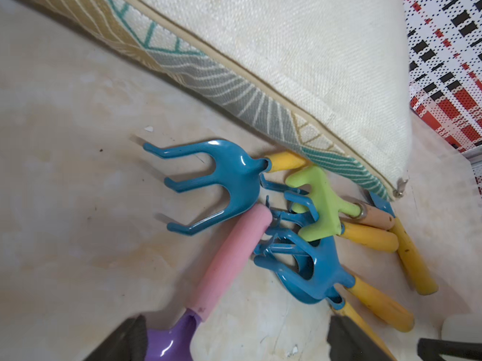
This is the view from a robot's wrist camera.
Operator: Find the distance between the pillow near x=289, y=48 and the camera. Report lengths in cm. No need to be exact. Format: JSON
Robot: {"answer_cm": 14}
Operator: What's the vertical misalignment between the gripper heading and the pillow, seen in the wrist cam? Report lengths in cm. No need to be exact. Format: JSON Count down as positive.
Robot: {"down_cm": -9}
Operator: How far must the arm move sideways so the gripper is aligned with the pillow? Report lengths in cm. No need to be exact. Format: JSON Count right as positive.
Robot: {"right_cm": 3}
